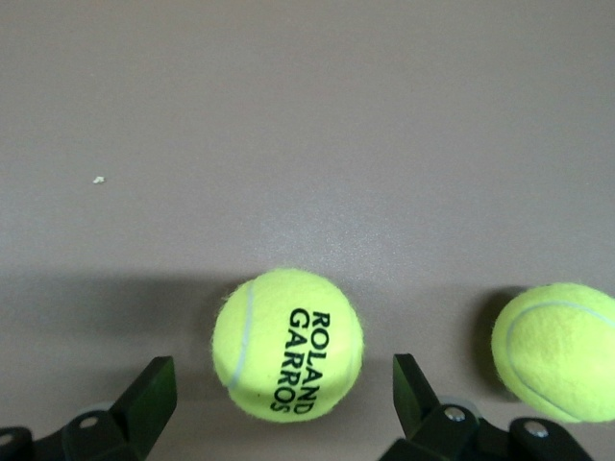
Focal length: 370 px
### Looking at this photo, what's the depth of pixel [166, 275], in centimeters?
About 19.9 centimeters from the camera.

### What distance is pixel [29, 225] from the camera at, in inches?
Depth: 7.6 inches.

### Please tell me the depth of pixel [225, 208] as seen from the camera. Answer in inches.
Roughly 8.2 inches from the viewpoint.

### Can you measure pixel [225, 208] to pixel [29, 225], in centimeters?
Roughly 10.1 centimeters in a straight line.

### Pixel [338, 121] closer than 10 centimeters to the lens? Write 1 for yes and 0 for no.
0

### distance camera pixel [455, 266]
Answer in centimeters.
Its depth is about 22.1 centimeters.

